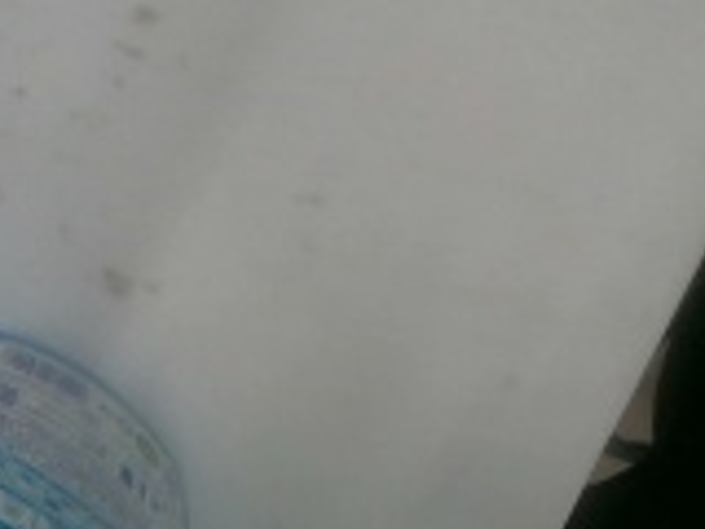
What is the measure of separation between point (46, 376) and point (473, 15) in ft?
0.510

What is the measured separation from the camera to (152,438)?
0.278 meters

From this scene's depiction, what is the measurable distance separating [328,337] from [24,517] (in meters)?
0.115

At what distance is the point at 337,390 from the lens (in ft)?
0.957

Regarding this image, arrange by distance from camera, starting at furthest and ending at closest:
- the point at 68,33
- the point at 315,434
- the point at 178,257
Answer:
the point at 315,434 → the point at 178,257 → the point at 68,33

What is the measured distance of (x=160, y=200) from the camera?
0.879 feet

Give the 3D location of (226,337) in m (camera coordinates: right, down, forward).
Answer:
(-0.037, 0.021, 0.282)

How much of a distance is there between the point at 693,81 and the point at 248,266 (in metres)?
0.144

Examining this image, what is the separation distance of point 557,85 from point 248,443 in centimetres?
14.0

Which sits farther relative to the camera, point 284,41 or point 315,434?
point 315,434

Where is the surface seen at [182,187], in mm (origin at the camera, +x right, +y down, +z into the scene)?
(-48, -22, 268)

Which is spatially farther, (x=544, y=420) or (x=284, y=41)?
(x=544, y=420)

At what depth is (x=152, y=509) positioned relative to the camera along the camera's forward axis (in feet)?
0.784

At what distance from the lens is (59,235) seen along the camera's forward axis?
266mm

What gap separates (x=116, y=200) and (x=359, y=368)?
3.44 inches

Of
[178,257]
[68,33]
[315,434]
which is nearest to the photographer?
[68,33]

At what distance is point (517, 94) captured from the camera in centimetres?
27.7

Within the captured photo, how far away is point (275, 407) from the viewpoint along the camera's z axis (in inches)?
11.41

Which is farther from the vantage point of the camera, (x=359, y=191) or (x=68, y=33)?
(x=359, y=191)

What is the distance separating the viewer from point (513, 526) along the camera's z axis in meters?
0.314

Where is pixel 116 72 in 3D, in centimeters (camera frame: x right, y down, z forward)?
(-6.4, -5.2, 25.7)

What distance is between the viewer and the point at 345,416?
0.966ft

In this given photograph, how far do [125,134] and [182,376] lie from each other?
0.239ft
